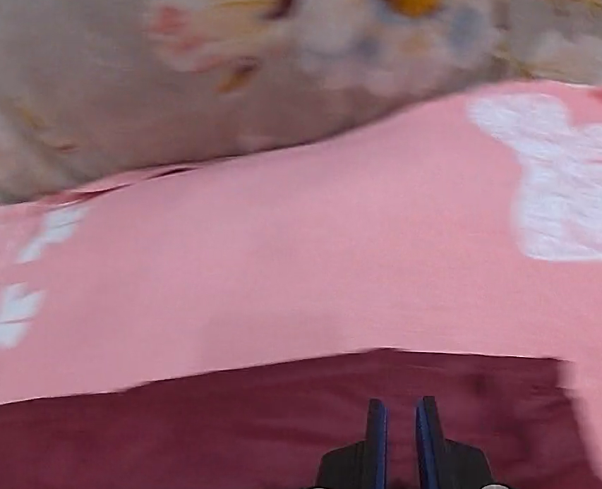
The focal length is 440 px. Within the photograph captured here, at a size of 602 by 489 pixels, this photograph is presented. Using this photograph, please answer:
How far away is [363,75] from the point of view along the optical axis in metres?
0.460

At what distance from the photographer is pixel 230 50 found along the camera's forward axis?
1.374 feet

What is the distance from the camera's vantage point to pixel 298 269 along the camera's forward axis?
0.326 metres

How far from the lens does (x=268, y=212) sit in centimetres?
38.9

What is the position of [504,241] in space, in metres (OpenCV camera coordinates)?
(0.143, -0.005, 0.287)

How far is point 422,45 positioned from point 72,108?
418 mm

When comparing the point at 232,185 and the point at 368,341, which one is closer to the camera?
the point at 368,341

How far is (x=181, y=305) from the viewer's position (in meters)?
0.344

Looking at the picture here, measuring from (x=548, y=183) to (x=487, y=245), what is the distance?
0.339ft

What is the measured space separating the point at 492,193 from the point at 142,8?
0.379 meters

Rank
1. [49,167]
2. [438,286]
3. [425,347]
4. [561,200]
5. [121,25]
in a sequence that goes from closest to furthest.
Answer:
[425,347]
[438,286]
[561,200]
[121,25]
[49,167]

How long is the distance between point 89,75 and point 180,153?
16.3 centimetres

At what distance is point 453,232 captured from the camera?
30.5cm

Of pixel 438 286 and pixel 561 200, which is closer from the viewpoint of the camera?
pixel 438 286

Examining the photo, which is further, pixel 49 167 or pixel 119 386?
pixel 49 167

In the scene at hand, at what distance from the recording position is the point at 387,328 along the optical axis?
25.8cm

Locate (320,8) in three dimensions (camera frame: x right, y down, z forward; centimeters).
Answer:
(0.8, -23.4, 39.0)

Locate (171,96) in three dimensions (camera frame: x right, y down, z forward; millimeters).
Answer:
(-151, -168, 464)

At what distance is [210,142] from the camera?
0.530 meters

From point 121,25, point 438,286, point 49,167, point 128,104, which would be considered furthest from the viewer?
point 49,167

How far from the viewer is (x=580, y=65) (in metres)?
0.427

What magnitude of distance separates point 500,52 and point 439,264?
1.085 feet

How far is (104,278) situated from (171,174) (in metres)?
0.185
